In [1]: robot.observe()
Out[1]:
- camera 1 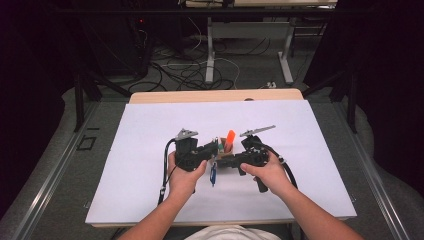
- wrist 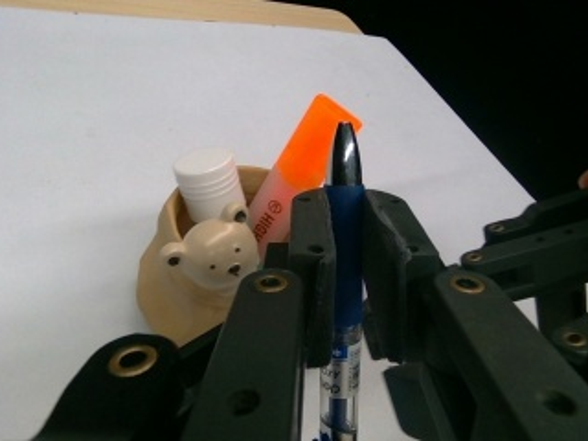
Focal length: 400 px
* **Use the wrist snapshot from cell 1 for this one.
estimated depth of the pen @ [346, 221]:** 9.4 centimetres
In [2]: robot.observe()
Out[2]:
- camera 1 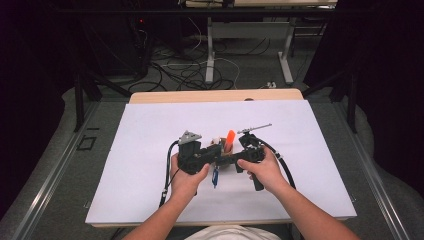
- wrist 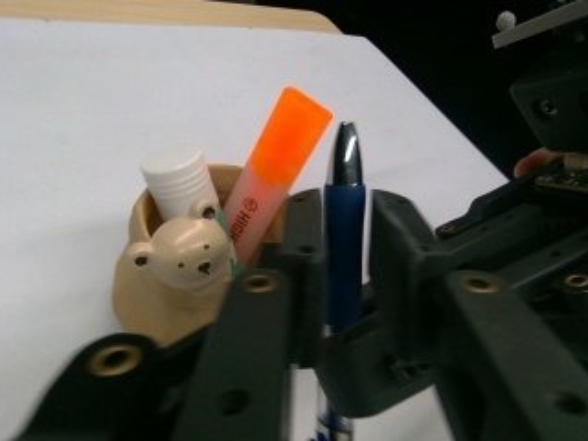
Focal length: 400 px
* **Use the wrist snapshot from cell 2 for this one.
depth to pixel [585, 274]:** 9.5 centimetres
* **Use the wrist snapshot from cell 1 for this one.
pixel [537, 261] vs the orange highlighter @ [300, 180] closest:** pixel [537, 261]
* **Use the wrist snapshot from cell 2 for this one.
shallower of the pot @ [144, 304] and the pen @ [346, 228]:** the pen
